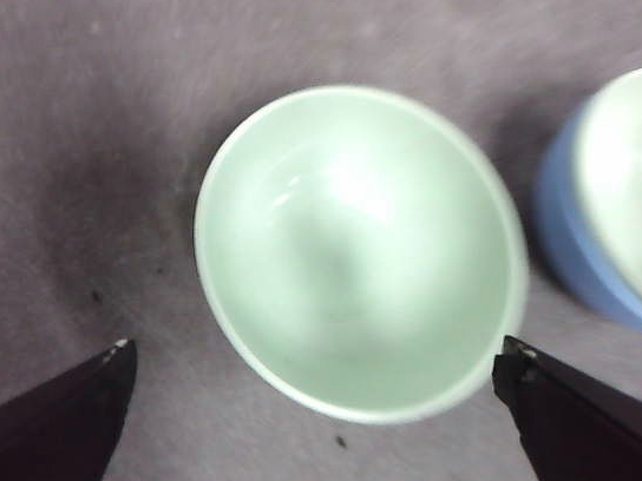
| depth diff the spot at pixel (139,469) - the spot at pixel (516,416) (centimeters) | 9.9 |
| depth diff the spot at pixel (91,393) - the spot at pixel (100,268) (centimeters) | -13.6 |
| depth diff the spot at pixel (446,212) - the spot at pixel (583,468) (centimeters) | 16.3 |
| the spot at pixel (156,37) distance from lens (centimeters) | 28.7 |
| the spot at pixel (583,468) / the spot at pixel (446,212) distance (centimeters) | 17.3 |
